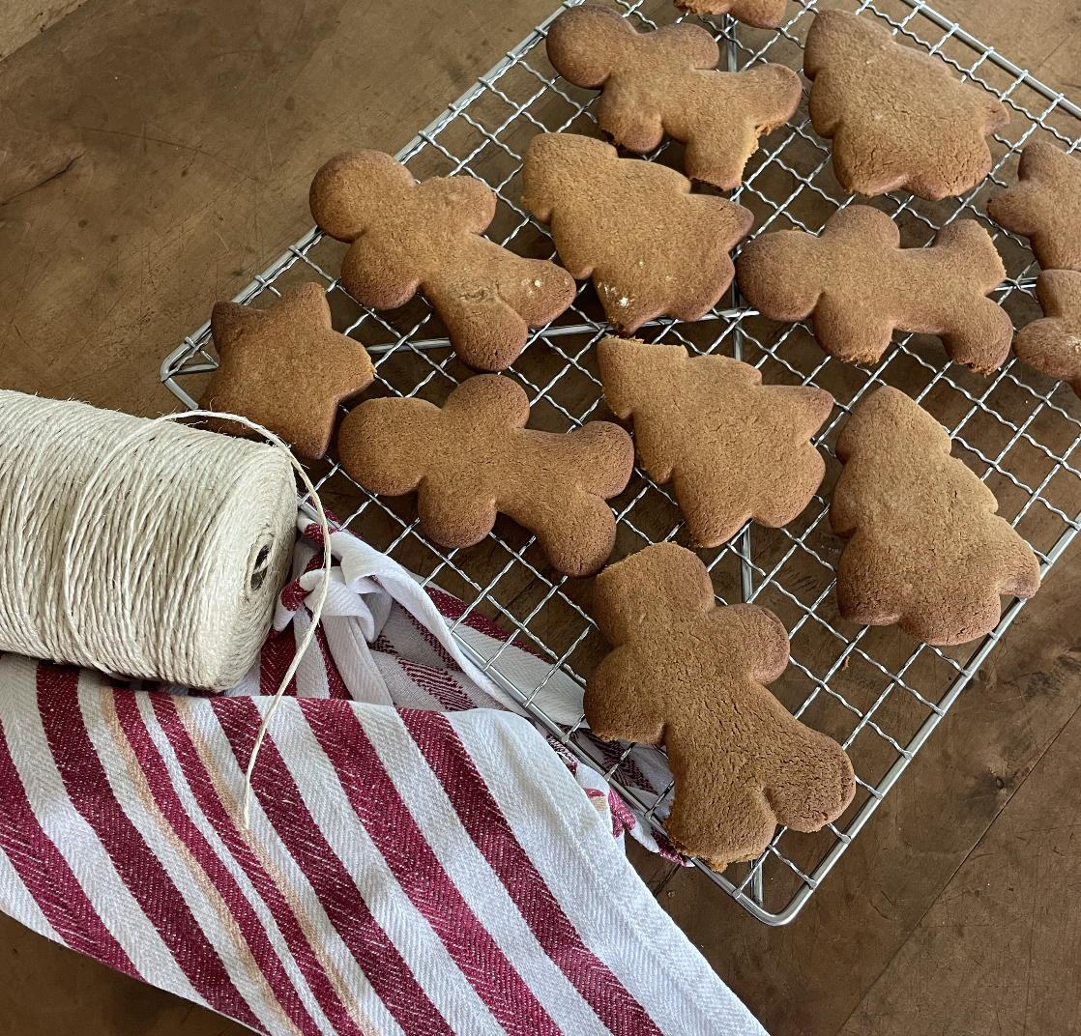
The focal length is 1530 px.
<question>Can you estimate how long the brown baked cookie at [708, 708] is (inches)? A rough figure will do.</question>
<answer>4</answer>
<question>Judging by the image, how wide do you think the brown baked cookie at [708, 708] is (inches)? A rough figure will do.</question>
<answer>2</answer>
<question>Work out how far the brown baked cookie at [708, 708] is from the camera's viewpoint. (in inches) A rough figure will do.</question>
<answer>18</answer>
